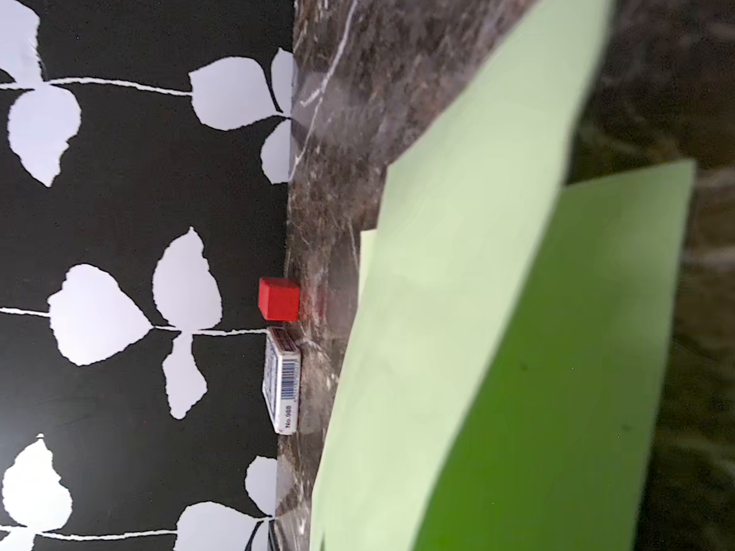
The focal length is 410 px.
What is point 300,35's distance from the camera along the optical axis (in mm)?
391

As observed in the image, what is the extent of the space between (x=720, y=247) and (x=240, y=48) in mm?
493

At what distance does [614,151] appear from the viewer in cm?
8.5

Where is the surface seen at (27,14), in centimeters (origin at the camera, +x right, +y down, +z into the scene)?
(-33.3, -23.5, 39.1)

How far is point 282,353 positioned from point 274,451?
194mm

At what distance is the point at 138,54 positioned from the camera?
16.76 inches

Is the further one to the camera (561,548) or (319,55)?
(319,55)

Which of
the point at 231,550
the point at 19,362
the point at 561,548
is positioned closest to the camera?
the point at 561,548

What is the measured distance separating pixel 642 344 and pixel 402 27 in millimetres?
153

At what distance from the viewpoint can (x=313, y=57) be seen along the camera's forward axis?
0.339 m

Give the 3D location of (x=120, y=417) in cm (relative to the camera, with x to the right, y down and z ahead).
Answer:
(-26.9, 14.4, 40.6)

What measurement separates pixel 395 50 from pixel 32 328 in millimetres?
427

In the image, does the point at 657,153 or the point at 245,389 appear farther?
the point at 245,389

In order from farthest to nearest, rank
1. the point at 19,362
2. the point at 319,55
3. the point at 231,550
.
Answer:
the point at 231,550 → the point at 19,362 → the point at 319,55

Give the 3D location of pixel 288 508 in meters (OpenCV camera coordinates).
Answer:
(-0.074, 0.200, 0.353)

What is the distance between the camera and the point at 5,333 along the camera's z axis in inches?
14.67

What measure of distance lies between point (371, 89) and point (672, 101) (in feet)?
0.509

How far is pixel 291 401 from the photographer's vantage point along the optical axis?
0.324m

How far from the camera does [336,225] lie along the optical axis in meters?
0.255

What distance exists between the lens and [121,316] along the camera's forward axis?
0.410 meters

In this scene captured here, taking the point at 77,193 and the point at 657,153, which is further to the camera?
the point at 77,193

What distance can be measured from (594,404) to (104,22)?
0.526 meters

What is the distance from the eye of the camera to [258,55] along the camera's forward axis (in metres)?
0.468
